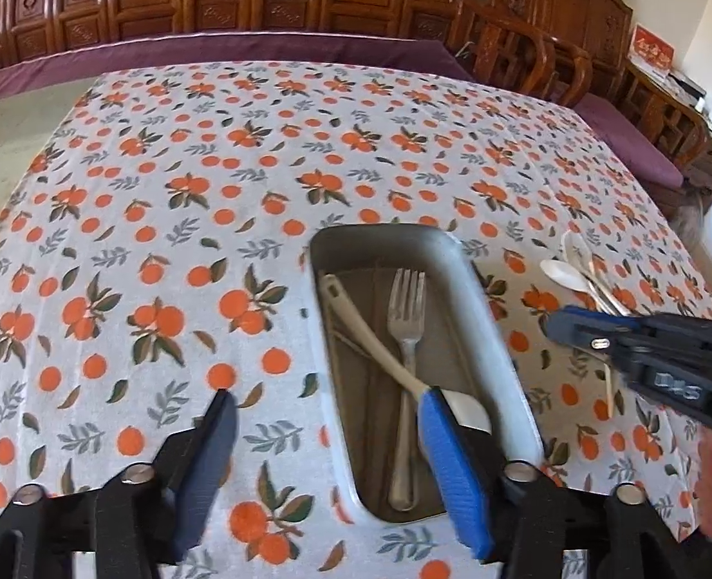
[request] Which has the larger distance to the camera, the orange-print tablecloth @ [125, 258] or the grey oblong metal tray @ [497, 347]? Reply in plain English.
[reply] It's the orange-print tablecloth.
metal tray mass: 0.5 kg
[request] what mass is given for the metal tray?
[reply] 0.5 kg
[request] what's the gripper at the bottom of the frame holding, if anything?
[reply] Nothing, jaws are open
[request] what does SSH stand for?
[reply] Secure Shell
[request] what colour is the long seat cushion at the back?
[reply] The cushion is purple.
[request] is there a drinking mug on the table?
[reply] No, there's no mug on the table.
